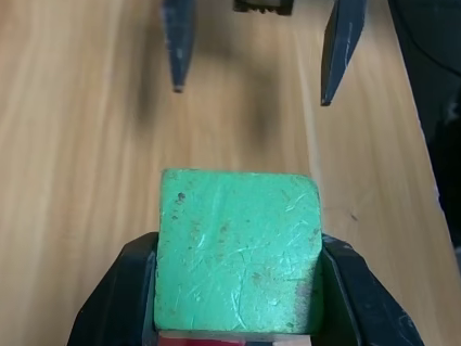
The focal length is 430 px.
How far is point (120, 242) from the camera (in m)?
0.224
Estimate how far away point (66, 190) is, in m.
0.233
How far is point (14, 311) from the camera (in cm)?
20.0
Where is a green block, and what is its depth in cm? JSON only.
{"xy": [239, 276], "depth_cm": 10.8}
